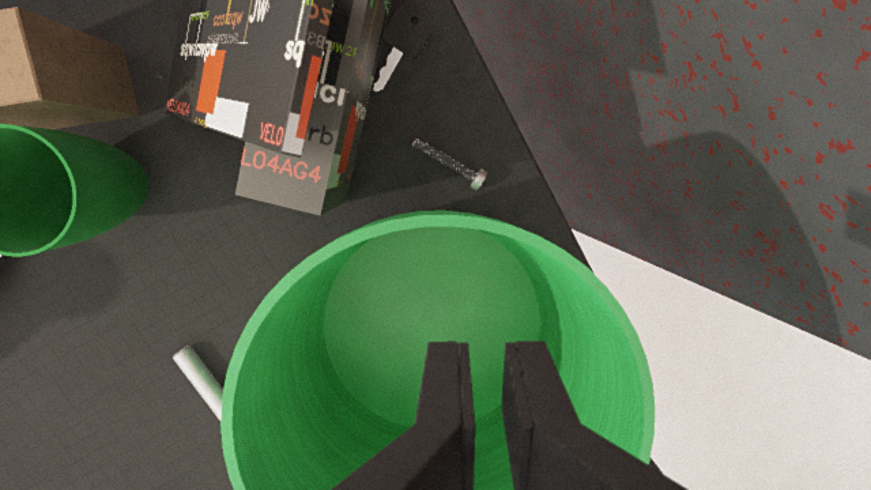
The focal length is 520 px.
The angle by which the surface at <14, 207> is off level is 86°.
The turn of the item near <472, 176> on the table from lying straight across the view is 30°.
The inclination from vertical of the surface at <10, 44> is 90°.
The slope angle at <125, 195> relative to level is 84°.
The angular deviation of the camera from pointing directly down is 9°.
